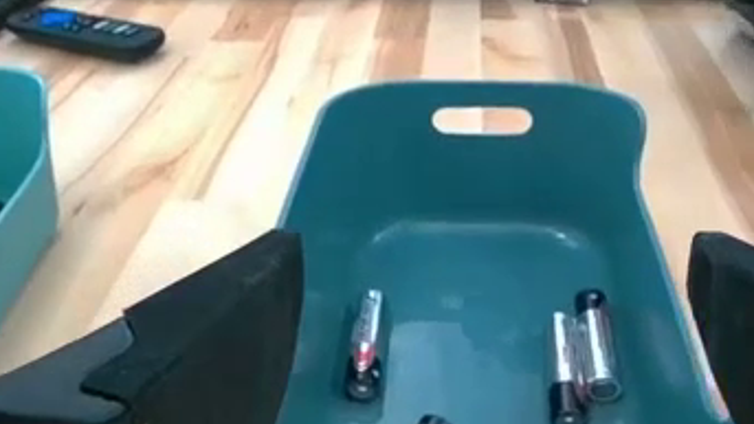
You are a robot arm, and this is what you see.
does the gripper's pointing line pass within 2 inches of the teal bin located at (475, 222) No
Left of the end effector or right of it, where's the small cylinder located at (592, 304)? Right
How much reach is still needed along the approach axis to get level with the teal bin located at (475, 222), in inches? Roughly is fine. ~9 inches
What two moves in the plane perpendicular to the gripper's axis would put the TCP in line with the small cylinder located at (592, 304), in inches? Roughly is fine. 2 inches to the right / 4 inches down
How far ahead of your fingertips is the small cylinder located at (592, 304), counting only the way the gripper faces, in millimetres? ~166 millimetres
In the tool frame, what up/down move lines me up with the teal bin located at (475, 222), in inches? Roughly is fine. 4 inches down
